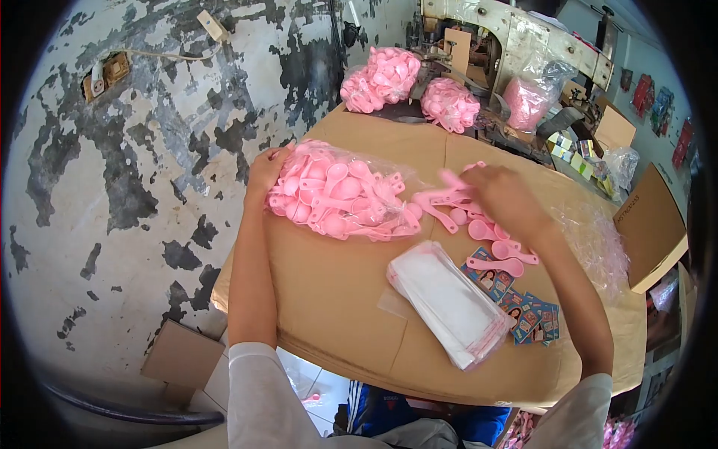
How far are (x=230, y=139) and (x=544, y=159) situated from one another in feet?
3.692

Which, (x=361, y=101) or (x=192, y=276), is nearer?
(x=361, y=101)

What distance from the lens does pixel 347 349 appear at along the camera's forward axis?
28.6cm

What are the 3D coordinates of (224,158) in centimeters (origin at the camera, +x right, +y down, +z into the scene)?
(-53.0, -25.4, 80.5)

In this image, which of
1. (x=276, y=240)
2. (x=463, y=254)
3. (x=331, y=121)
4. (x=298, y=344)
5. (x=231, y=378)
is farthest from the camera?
(x=331, y=121)

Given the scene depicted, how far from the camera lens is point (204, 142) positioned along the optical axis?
2.267 ft

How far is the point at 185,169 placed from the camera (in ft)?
2.129

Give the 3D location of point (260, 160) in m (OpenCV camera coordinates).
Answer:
(-0.187, -0.120, 0.419)

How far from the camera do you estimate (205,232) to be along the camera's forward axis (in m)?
0.825

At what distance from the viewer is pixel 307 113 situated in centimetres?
120.3

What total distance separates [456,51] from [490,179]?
2.363 ft

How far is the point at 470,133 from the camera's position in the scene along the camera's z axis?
22.25 inches

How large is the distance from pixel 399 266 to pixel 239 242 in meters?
0.248

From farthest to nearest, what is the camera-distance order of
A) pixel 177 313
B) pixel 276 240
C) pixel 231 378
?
1. pixel 177 313
2. pixel 276 240
3. pixel 231 378

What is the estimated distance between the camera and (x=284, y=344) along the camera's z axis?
305mm

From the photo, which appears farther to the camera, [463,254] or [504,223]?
[463,254]

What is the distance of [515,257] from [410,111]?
49.2 cm

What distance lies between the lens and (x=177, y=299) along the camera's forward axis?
72.2cm

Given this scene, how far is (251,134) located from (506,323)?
107.1 centimetres

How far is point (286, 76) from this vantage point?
3.082ft

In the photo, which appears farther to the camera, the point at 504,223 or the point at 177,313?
the point at 177,313

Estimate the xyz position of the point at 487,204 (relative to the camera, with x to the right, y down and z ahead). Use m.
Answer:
(0.170, -0.021, 0.257)

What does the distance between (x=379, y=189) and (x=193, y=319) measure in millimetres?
1024
